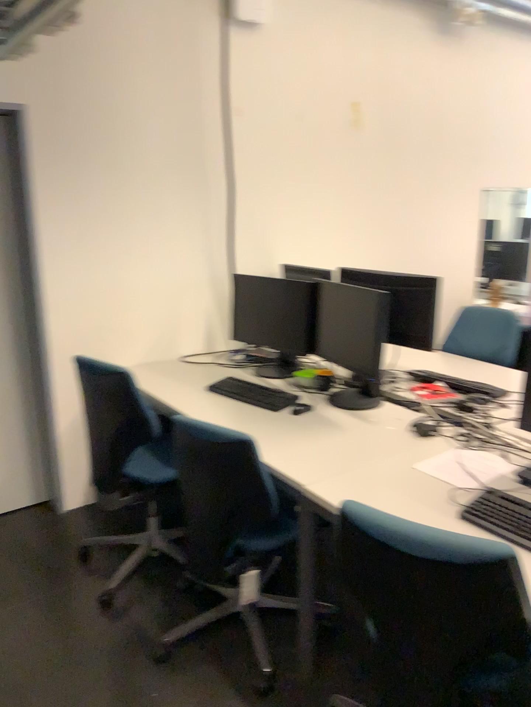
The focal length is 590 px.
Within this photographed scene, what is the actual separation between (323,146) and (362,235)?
66 cm

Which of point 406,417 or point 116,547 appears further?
point 116,547

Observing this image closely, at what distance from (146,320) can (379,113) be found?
2.04 meters

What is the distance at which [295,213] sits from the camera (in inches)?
142

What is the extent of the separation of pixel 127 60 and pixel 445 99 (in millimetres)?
2348

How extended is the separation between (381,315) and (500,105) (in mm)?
3018

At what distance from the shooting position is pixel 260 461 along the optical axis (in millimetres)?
2016

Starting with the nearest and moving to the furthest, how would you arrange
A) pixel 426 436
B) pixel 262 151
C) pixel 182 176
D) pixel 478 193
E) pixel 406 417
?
pixel 426 436, pixel 406 417, pixel 182 176, pixel 262 151, pixel 478 193

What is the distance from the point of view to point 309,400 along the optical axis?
2596 mm

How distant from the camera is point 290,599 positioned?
2.33 metres

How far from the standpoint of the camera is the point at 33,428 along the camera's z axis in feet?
10.3

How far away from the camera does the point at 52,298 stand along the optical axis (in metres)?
2.88

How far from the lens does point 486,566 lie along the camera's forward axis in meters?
1.09

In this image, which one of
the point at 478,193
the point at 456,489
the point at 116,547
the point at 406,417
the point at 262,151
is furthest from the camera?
the point at 478,193

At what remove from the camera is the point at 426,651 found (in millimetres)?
1228

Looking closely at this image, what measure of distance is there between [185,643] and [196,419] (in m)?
0.82

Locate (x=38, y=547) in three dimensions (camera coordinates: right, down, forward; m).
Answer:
(-1.07, 0.95, 2.79)

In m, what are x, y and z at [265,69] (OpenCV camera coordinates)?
(0.01, -1.54, 3.29)

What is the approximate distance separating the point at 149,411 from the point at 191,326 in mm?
1022

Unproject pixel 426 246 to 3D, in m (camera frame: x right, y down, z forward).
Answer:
(1.18, -0.73, 4.32)

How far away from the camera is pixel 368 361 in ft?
8.00

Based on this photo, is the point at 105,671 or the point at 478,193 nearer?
the point at 105,671
